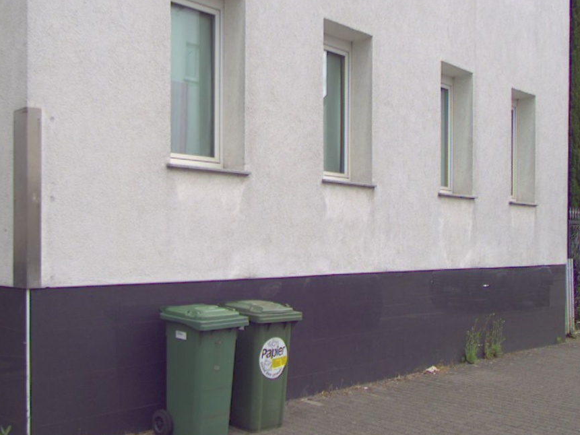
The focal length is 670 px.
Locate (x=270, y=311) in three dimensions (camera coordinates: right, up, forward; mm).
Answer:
(-149, -659, 4861)

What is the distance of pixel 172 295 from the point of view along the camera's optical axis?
16.2 feet

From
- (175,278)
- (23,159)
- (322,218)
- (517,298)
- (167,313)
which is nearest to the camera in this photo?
(23,159)

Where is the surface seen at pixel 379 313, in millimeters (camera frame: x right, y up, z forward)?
(892, -946, 6915)

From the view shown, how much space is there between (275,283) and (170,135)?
1.56m

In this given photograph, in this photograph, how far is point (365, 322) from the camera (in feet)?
22.2

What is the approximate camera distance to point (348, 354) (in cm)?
655

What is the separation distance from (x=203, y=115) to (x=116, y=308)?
6.12ft

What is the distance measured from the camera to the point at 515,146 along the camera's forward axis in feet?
32.9

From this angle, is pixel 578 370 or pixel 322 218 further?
pixel 578 370

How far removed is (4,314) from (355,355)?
138 inches

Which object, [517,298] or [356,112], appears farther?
[517,298]

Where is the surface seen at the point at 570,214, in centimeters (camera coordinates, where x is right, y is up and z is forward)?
(421, 3, 1073)

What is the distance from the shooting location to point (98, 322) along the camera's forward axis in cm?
447

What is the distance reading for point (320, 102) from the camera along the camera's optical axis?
6327 mm

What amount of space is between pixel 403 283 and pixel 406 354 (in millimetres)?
741

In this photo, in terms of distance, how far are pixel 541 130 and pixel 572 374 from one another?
12.8 ft

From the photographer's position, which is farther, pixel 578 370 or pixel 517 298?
pixel 517 298

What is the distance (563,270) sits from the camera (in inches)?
414

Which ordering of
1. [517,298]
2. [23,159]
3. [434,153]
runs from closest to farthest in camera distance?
1. [23,159]
2. [434,153]
3. [517,298]

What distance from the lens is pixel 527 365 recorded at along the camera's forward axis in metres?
8.08

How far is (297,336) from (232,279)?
961mm

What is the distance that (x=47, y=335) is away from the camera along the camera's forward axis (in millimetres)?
4170
